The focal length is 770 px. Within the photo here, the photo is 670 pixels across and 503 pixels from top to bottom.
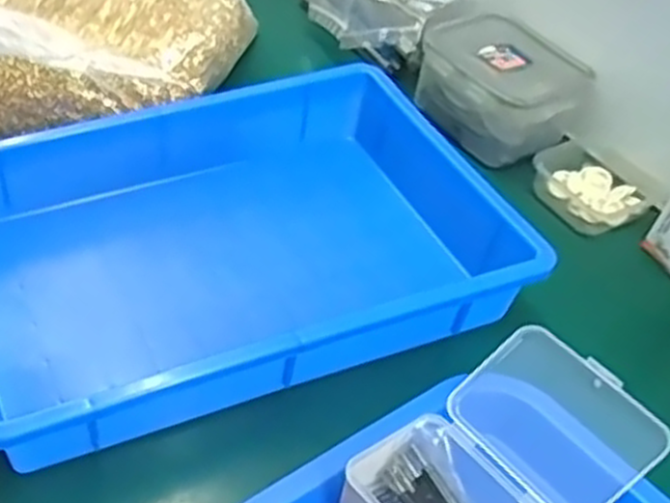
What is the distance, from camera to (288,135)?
25.33 inches

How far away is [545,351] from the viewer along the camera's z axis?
1.405 feet

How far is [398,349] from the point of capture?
515 millimetres

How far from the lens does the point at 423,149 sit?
61.9 cm

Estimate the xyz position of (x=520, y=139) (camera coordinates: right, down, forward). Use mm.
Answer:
(141, -84, 669)

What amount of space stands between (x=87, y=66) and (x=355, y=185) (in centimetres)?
22.5

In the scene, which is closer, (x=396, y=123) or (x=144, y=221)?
(x=144, y=221)

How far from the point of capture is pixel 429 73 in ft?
2.33

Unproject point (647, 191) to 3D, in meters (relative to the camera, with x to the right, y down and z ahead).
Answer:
(0.233, -0.040, 0.659)

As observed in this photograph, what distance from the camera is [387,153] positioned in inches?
25.40

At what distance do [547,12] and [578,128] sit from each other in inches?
5.50

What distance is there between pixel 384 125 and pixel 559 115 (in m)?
0.15

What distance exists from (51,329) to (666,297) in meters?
0.45

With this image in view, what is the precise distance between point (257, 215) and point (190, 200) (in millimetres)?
53

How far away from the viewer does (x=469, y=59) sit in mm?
676

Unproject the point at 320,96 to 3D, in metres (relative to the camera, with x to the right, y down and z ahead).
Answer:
(-0.017, -0.121, 0.649)

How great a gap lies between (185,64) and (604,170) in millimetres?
345

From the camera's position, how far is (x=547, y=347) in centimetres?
42.8

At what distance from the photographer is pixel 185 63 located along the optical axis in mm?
606
